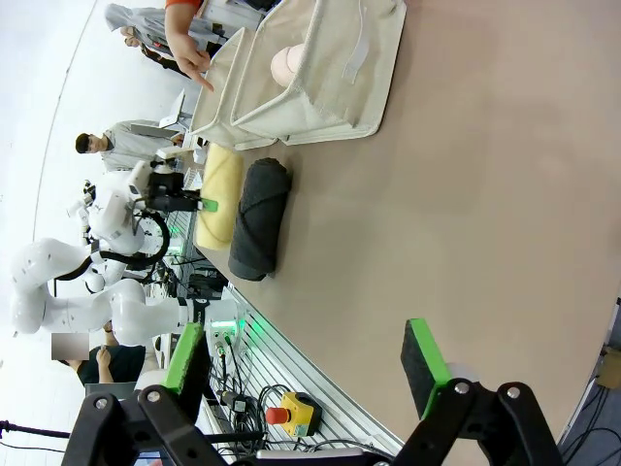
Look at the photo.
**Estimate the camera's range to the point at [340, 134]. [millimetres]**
480 millimeters

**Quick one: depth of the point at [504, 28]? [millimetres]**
278 millimeters

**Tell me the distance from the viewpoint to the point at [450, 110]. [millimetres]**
337 millimeters

